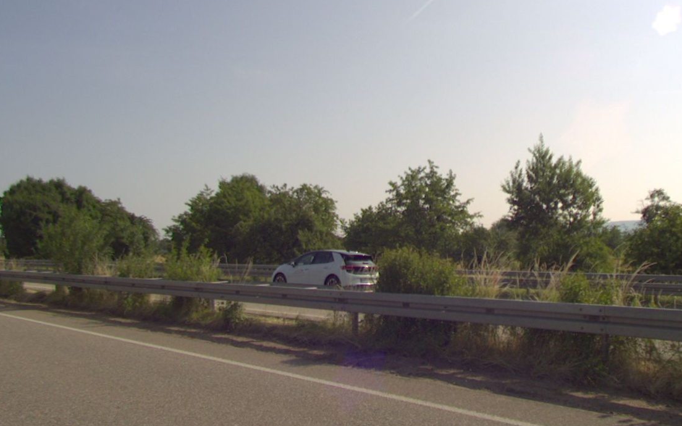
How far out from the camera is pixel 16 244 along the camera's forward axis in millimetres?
73555

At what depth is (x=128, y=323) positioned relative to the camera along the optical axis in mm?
12967

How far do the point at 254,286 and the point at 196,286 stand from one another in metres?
1.27

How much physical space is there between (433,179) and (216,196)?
2014 centimetres

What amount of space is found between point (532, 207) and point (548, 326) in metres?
33.6

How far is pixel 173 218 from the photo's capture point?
5224cm

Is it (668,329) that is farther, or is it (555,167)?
(555,167)

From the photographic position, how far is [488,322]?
23.4 ft

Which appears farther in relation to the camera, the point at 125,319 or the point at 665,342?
the point at 125,319

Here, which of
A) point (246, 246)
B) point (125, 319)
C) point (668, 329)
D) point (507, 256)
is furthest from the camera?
point (507, 256)

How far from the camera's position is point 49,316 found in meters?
14.1

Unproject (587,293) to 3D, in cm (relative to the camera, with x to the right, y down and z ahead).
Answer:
(275, 87, 662)

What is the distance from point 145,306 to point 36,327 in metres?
2.35

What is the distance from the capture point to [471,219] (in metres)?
36.3

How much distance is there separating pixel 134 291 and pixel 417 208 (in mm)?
25995

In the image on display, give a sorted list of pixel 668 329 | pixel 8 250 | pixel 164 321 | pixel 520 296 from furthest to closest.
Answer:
pixel 8 250
pixel 164 321
pixel 520 296
pixel 668 329

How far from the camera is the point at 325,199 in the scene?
58273 mm

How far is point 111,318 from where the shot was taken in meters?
14.0

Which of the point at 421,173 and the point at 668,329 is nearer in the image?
the point at 668,329

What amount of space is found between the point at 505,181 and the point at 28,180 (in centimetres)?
6198

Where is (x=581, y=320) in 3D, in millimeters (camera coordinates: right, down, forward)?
(2570, 1111, 6332)

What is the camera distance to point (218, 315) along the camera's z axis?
11.6 meters

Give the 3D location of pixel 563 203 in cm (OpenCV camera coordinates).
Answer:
(1435, -62, 3848)
